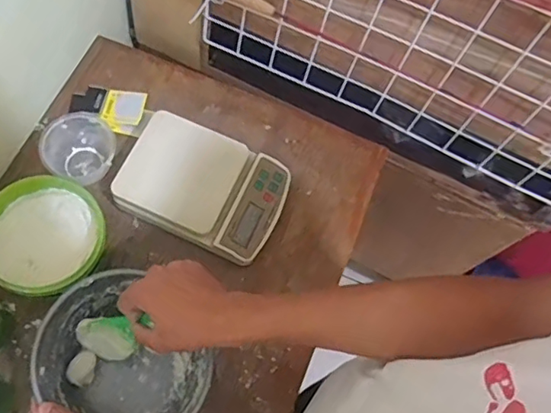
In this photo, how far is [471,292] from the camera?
1.483 feet

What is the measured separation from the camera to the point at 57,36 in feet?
2.584

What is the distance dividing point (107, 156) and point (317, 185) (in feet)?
1.019

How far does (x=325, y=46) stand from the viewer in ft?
2.687

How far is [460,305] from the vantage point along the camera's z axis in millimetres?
452

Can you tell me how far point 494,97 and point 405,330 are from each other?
43.6cm

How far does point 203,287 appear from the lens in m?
0.536

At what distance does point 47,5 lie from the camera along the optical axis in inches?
29.53

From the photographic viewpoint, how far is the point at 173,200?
75.6 cm

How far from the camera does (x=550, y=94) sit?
73.9 centimetres

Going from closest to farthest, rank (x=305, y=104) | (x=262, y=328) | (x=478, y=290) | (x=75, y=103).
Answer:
(x=478, y=290)
(x=262, y=328)
(x=75, y=103)
(x=305, y=104)

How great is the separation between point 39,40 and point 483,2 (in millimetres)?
572

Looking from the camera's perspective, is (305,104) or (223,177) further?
(305,104)

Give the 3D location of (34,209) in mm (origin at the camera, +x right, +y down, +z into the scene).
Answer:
(-328, 4, 724)

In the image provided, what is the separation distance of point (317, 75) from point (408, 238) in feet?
1.592

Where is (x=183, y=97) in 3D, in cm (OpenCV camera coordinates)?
(-14.6, -17.2, 86.6)

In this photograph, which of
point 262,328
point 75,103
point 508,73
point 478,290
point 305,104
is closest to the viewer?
point 478,290

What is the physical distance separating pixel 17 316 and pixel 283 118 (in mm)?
478

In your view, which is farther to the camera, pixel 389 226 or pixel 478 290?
pixel 389 226

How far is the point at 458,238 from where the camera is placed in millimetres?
1148

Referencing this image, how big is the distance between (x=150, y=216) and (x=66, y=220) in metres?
0.117

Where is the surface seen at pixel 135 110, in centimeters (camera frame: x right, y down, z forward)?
(-21.2, -14.6, 82.4)

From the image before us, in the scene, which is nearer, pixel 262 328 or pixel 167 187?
pixel 262 328
